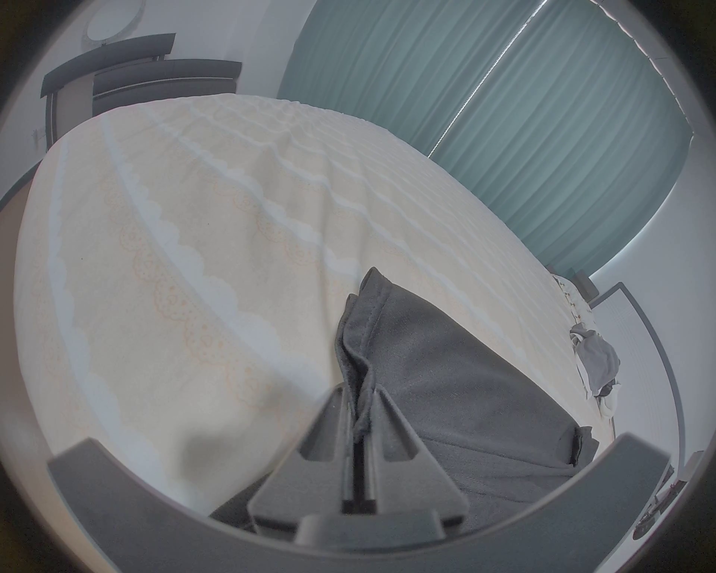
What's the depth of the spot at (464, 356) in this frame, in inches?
~5.1 inches
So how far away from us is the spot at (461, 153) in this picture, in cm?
~112.6 centimeters
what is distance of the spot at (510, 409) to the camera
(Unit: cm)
~12.3 centimeters
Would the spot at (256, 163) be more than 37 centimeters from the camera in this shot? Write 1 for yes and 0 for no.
0
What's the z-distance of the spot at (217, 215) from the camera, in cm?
~10.9 centimeters
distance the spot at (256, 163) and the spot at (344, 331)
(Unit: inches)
~7.2 inches
